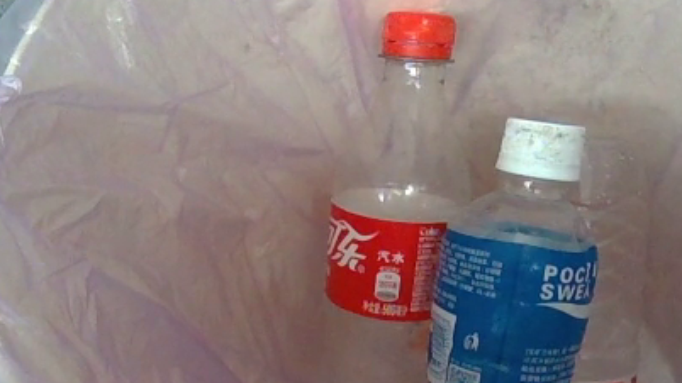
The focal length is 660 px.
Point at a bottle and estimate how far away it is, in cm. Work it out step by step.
Location: (514, 285)
Edge pixels: (429, 341), (573, 366)
Size in the image = √((573 - 429)² + (366 - 341)²) = 146 px
Real size ≈ 5.6 cm
Distance = focal length · real size / size in the image = 660 · 5.6 / 146 = 25.3 cm
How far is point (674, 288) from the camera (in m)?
0.352
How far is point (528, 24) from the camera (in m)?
0.283
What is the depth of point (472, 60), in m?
0.302
